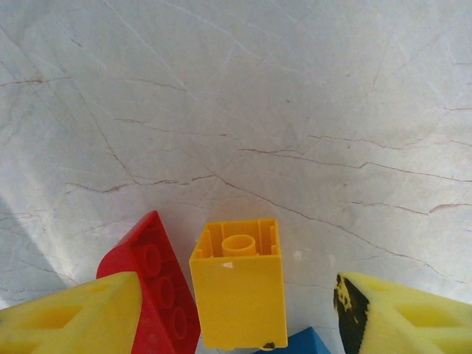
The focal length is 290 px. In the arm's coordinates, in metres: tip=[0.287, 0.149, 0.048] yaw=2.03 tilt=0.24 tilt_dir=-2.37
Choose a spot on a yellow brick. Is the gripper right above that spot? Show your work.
Yellow brick: pixel (240, 295)
Going straight down, the gripper lands at: (238, 276)
Offset right in the image ≈ 0.000 m
Offset up in the image ≈ -0.007 m
Image right, in the arm's axes = (cos(yaw), sin(yaw)) = (cos(2.03), sin(2.03)) = (-0.443, 0.896)
Image up, in the arm's axes = (-sin(yaw), cos(yaw)) = (-0.896, -0.443)
Move = offset right · image right + offset up · image up = 0.000 · (-0.443, 0.896) + (-0.007) · (-0.896, -0.443) = (0.006, 0.003) m
Target = tip + move = (0.287, 0.149) + (0.006, 0.003) = (0.293, 0.152) m
Distance to move = √(0.006² + 0.003²) = 0.007 m
Lined up (within 0.02 m)? 0.007 < 0.02, so yes
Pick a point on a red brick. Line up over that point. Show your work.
Red brick: pixel (158, 284)
Going straight down, the gripper lands at: (238, 276)
Offset right in the image ≈ -0.033 m
Offset up in the image ≈ -0.012 m
Image right, in the arm's axes = (cos(yaw), sin(yaw)) = (cos(2.03), sin(2.03)) = (-0.443, 0.896)
Image up, in the arm's axes = (-sin(yaw), cos(yaw)) = (-0.896, -0.443)
Move = offset right · image right + offset up · image up = -0.033 · (-0.443, 0.896) + (-0.012) · (-0.896, -0.443) = (0.025, -0.024) m
Target = tip + move = (0.287, 0.149) + (0.025, -0.024) = (0.312, 0.125) m
Distance to move = √(0.025² + (-0.024)²) = 0.035 m
Lined up already (within 0.02 m)? 0.035 ≥ 0.02, so no
